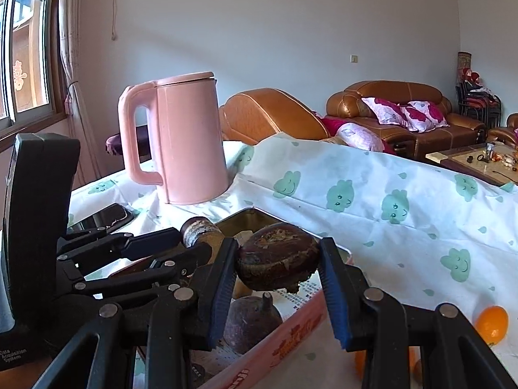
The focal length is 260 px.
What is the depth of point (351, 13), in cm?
246.4
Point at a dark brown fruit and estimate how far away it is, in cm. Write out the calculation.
Location: (281, 255)
Endpoints: (238, 254), (318, 259)
Span in pixels = √((318 − 238)² + (259 − 254)²) = 80 px
Physical span ≈ 3.5 cm
Depth = focal length × physical span ÷ span in pixels = 260 × 3.5 ÷ 80 = 11.4 cm
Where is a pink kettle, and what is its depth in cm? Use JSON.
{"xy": [183, 111], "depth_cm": 37.2}
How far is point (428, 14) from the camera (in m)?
2.811
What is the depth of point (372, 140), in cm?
140.9
